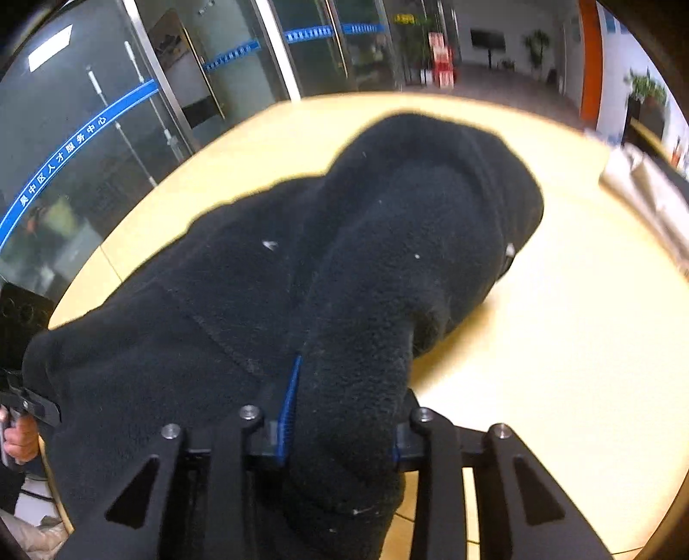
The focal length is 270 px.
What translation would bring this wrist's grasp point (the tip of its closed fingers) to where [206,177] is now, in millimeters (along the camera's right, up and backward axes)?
(-233, 244, -275)

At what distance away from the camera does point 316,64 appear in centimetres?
194.2

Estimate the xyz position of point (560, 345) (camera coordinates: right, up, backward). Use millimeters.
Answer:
(132, -31, -112)

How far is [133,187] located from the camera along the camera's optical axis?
4.179 feet

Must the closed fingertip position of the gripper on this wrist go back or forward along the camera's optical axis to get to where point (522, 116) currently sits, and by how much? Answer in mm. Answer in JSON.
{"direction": "forward", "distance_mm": 172}

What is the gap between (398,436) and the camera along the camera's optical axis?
0.080m

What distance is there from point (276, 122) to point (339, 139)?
0.289 metres

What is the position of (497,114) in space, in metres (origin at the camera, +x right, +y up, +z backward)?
(0.278, 0.306, -0.314)

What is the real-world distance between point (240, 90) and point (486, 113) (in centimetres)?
237.9

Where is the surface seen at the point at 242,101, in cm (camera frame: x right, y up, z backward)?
(-87.4, 178.7, -189.2)

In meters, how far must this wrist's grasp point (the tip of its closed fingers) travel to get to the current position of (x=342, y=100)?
0.634

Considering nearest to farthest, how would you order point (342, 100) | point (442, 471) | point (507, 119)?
point (442, 471)
point (507, 119)
point (342, 100)

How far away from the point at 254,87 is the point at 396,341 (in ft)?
8.320

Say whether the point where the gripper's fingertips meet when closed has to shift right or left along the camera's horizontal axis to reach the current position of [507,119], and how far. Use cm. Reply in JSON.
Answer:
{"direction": "right", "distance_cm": 28.0}

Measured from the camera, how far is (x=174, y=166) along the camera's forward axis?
1454 millimetres

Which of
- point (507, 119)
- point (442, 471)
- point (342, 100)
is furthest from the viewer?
point (342, 100)

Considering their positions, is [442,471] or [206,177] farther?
[206,177]

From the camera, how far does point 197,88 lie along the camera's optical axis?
177.6cm

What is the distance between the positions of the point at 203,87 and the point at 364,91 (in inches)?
78.15

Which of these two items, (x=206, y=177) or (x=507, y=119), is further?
(x=206, y=177)

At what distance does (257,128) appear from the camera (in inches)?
21.23

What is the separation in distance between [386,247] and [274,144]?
40.5 cm

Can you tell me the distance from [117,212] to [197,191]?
152.6 cm

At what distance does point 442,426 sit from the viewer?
0.078 meters

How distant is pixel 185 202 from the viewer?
0.362 m

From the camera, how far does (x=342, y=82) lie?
92.39 inches
